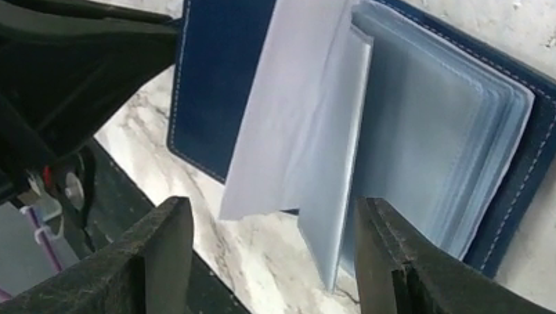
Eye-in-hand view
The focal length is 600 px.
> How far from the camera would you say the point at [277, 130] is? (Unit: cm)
It's roughly 22.6 centimetres from the lens.
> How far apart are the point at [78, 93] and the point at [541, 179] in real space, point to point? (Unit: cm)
Somewhere around 18.0 centimetres.
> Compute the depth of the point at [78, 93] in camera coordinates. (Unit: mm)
I'd say 250 millimetres.
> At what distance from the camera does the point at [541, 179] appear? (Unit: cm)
17.4 centimetres from the camera.
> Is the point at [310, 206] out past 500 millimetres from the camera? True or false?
false
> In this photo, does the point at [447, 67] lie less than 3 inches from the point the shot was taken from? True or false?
false
